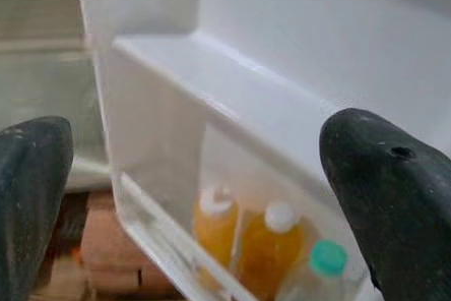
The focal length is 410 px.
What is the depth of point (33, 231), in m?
0.075
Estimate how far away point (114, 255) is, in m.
0.698
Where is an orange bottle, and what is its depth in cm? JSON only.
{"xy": [273, 236], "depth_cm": 40.6}
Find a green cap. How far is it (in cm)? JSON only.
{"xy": [328, 259], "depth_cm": 35.9}
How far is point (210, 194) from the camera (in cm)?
48.4
